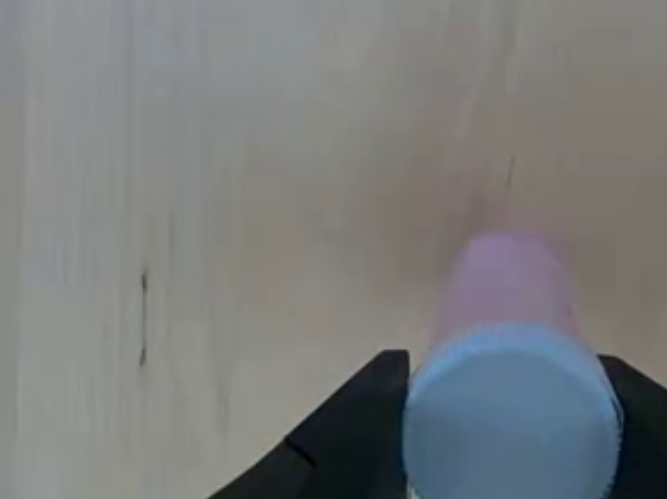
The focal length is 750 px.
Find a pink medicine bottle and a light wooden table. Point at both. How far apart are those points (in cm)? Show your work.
Pink medicine bottle: at (500, 396), depth ≈ 8.3 cm
Light wooden table: at (42, 166), depth ≈ 15.0 cm
Offset in the image plane ≈ 9.4 cm
Depth offset = 15.0 - 8.3 = 6.7 cm
Distance = sqrt(offset in the image plane^2 + depth offset^2) = sqrt(9.4^2 + 6.7^2) = 11.5 cm
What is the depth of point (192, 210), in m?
0.15
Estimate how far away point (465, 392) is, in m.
0.08
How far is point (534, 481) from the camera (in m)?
0.09
